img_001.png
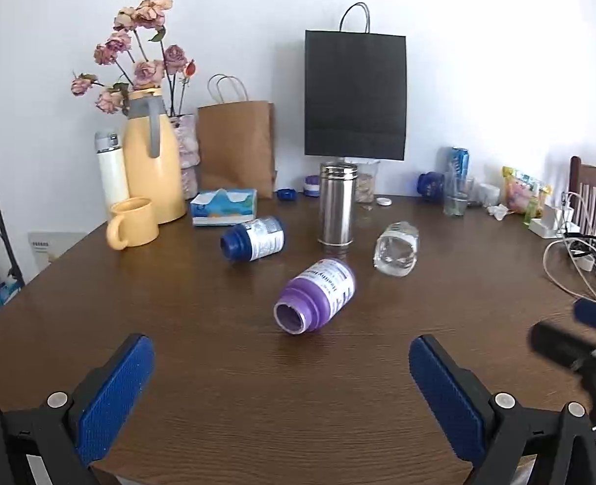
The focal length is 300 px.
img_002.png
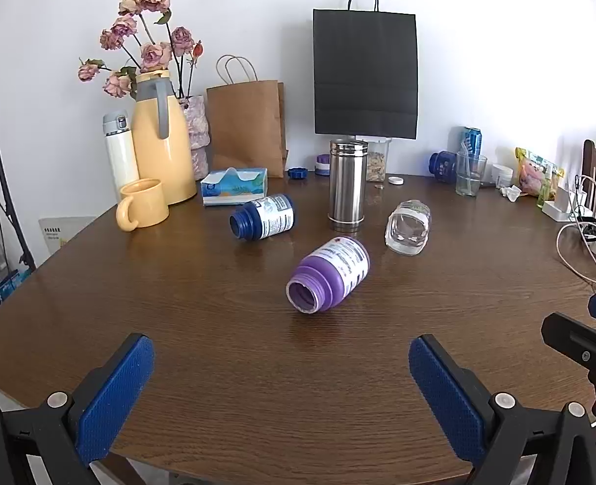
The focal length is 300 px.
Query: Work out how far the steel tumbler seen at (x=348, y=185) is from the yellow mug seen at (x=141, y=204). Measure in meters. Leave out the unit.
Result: 0.378
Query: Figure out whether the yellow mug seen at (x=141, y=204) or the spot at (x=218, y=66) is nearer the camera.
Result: yellow mug seen at (x=141, y=204)
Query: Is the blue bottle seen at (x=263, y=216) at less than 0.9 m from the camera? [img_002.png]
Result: yes
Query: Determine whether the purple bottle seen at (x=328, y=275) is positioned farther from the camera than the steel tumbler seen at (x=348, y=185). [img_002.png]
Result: no
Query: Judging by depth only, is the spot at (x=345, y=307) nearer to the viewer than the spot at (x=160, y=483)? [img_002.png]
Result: yes
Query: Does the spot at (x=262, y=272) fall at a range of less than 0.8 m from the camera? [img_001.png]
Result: yes
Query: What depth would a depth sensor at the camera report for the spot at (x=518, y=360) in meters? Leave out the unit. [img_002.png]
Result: 0.248
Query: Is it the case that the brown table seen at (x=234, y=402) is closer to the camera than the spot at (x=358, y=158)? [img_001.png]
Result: yes
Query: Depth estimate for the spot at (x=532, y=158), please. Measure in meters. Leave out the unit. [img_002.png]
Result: 0.703
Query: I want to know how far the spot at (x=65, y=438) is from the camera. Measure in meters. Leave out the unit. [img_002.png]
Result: 0.044
